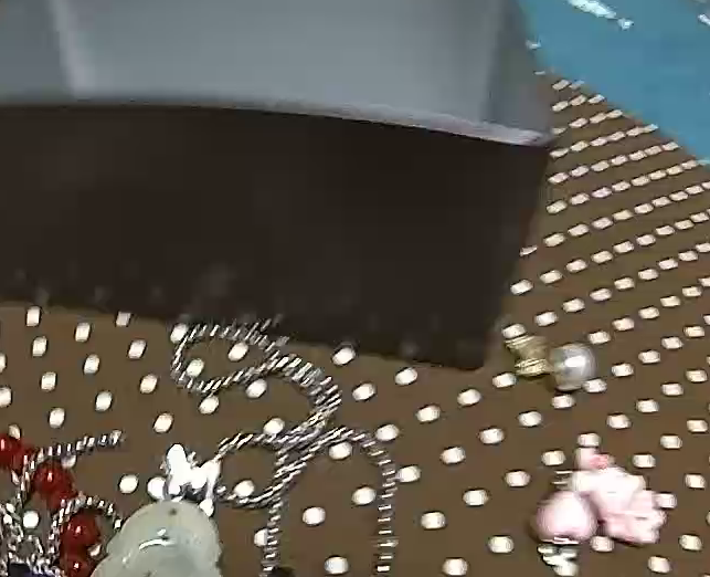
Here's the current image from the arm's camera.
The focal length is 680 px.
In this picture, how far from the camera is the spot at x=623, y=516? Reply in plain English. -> The range from the camera to the spot at x=623, y=516 is 14.2 centimeters.
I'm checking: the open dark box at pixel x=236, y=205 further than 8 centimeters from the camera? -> Yes.
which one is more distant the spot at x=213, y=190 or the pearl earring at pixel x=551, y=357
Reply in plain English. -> For the spot at x=213, y=190 versus the pearl earring at pixel x=551, y=357, the deeper object is the pearl earring at pixel x=551, y=357.
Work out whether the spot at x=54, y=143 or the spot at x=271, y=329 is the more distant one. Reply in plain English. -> Between the spot at x=54, y=143 and the spot at x=271, y=329, the more distant from the lens is the spot at x=271, y=329.
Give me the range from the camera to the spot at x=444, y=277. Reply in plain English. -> The spot at x=444, y=277 sits 14.9 centimeters from the camera.
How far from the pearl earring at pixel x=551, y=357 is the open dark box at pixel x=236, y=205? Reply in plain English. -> In the real scene, the open dark box at pixel x=236, y=205 and the pearl earring at pixel x=551, y=357 are separated by 8.9 centimeters, point to point.
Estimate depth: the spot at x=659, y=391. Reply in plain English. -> The estimated depth of the spot at x=659, y=391 from the camera is 17.4 centimeters.
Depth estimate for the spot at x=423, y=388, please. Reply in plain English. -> The distance from the camera to the spot at x=423, y=388 is 16.6 centimeters.
